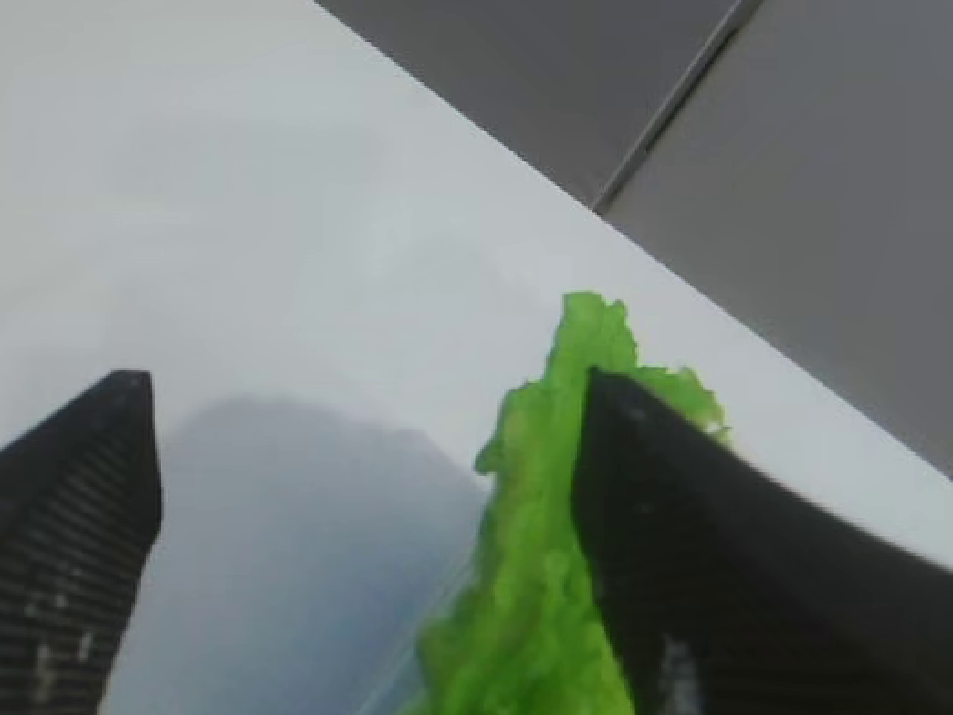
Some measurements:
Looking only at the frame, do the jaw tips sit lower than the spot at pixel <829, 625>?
No.
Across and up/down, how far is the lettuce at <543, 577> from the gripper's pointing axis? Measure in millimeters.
Move the gripper 27 mm right and 31 mm down.
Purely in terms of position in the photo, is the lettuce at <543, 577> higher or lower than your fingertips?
The lettuce at <543, 577> is lower in the photo.
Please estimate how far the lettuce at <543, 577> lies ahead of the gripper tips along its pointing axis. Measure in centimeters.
0.8 cm.
